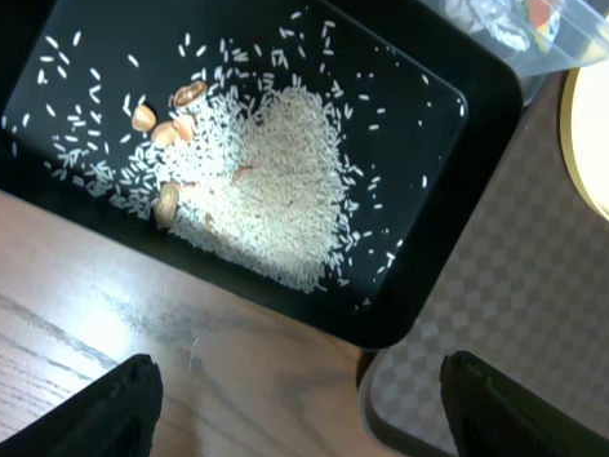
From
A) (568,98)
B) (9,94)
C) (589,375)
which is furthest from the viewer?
(589,375)

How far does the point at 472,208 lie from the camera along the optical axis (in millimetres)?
260

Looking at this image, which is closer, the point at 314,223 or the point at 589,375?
the point at 314,223

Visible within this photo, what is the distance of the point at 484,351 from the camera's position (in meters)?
0.318

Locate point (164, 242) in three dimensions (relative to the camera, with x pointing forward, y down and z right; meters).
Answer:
(0.243, 0.008, -0.082)

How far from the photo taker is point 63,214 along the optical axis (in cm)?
20.5

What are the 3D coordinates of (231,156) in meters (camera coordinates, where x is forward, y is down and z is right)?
(0.252, -0.043, -0.044)

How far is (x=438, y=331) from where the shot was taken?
1.003ft

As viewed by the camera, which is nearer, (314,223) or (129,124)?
(129,124)

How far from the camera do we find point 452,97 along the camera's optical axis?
280 millimetres

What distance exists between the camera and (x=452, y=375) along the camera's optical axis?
0.300 ft

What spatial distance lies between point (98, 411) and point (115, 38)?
0.223 metres

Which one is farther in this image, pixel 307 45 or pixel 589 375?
pixel 589 375

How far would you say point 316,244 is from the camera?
273 mm

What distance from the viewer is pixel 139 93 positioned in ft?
0.773

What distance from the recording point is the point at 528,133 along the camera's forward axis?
0.298 metres

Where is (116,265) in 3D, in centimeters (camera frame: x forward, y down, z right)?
(25.1, 2.2, -11.4)

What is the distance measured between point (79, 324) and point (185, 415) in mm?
90

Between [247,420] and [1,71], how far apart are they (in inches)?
9.95

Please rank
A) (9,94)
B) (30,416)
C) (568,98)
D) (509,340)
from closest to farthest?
(9,94), (30,416), (568,98), (509,340)

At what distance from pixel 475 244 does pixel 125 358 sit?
24.8cm

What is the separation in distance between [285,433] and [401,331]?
0.381ft

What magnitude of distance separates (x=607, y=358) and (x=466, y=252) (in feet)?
0.549
